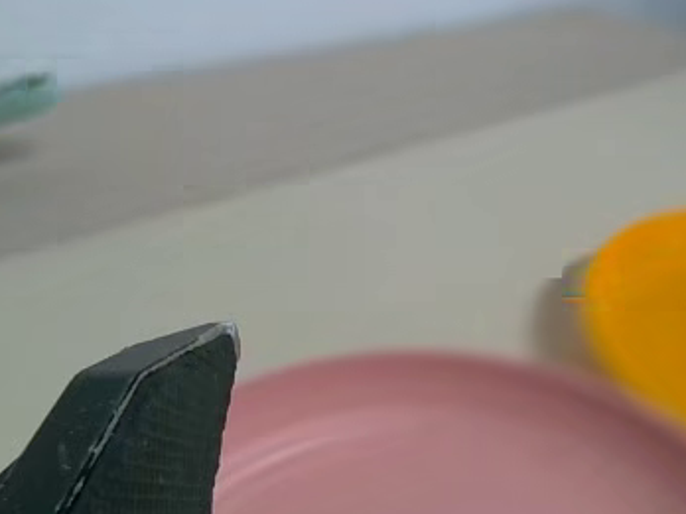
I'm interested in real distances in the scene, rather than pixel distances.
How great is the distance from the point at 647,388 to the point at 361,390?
94 millimetres

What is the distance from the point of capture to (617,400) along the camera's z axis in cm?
22.6

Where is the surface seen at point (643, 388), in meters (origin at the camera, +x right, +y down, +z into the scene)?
(0.098, 0.043, 0.244)

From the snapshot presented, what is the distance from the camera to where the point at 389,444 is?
23.6 centimetres

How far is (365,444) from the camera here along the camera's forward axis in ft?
0.77

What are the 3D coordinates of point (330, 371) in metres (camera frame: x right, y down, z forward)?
(-0.004, 0.036, 0.247)

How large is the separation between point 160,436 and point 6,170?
15.29 inches

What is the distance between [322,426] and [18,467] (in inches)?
6.87

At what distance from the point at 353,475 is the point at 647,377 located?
4.40 inches

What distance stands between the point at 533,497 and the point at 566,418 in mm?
30

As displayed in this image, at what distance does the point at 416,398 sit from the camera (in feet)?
0.81

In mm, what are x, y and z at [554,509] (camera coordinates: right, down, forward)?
(60, 72, 214)

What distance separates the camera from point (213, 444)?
92 millimetres

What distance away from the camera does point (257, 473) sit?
225mm

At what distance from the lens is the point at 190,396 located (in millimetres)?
86

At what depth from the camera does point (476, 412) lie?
0.24 m

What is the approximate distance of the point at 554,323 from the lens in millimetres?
301
